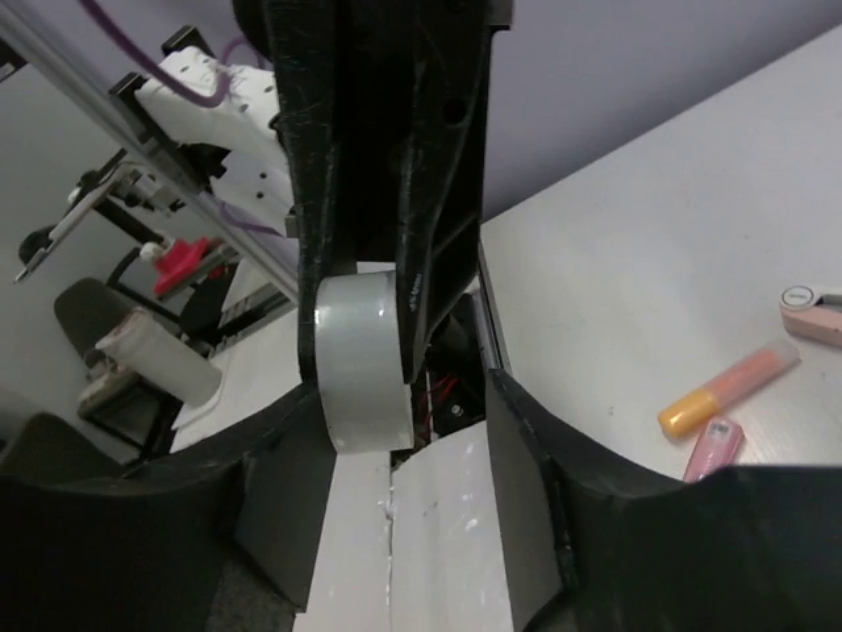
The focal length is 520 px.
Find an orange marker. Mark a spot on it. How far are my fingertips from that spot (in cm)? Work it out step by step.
Where the fingertips would meet: at (412, 378), depth ~ 14.9 cm
Orange marker: at (770, 361), depth ~ 39.9 cm
Forward = object depth - fingertip depth = 39.9 - 14.9 = 25.0 cm
Right of the fingertips ~ 27.0 cm
Down from the fingertips ~ 1.9 cm
Straight-line distance = sqrt(forward**2 + right**2 + down**2) = sqrt(25.0**2 + 27.0**2 + 1.9**2) = 36.8 cm
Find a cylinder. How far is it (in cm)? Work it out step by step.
Pixel: (138, 342)
Opposite edges: (117, 327), (214, 394)
Apparent size = sqrt((214 - 117)**2 + (394 - 327)**2) = 118 px
Actual size ~ 18.9 cm
Depth = focal length * actual size / apparent size = 520 * 18.9 / 118 = 83.3 cm
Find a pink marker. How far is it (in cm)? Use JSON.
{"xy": [720, 440], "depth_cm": 38.2}
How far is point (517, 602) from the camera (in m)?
0.10
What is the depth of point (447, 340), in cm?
57.3
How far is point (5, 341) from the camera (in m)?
2.12
